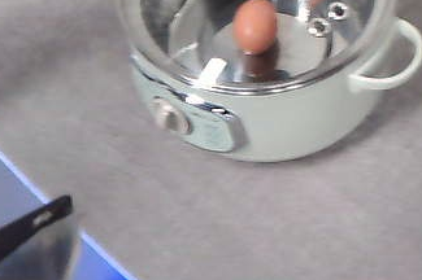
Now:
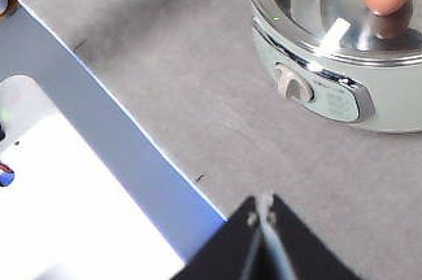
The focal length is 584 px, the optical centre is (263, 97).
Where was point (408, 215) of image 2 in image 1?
[282, 239]
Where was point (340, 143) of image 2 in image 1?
[218, 175]
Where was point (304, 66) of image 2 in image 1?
[182, 99]
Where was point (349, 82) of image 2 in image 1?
[224, 112]
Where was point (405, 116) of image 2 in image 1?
[276, 143]
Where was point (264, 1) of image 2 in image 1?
[143, 42]
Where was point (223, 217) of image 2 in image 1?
[103, 254]
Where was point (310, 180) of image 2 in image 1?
[190, 212]
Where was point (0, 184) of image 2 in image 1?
out of view
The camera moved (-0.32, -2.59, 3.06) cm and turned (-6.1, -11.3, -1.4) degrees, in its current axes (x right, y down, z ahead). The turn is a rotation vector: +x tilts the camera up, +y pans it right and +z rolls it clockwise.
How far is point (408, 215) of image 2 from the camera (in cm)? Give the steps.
In image 1: (282, 239)
Lens distortion: small
Without the rotation = (282, 239) rotated by (6.1, 11.3, 1.4) degrees = (395, 179)
Parallax in y = 179 - 215 = -36 px
Pixels from centre = 179 - 97 = 82 px
Depth = (focal length * move down - pixels from centre * move ahead) / parallax = (584 * (-2.59) - 82 * 3.06) / (-36) = (-1512.56 - 250.92) / (-36) = -1763.48 / (-36) = 49.0 cm
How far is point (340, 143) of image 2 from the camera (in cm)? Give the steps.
In image 1: (218, 175)
Lens distortion: small
Without the rotation = (218, 175) rotated by (6.1, 11.3, 1.4) degrees = (332, 113)
Parallax in y = 113 - 143 = -30 px
Pixels from centre = 113 - 97 = 16 px
Depth = (focal length * move down - pixels from centre * move ahead) / parallax = (584 * (-2.59) - 16 * 3.06) / (-30) = (-1512.56 - 48.96) / (-30) = -1561.52 / (-30) = 52.1 cm
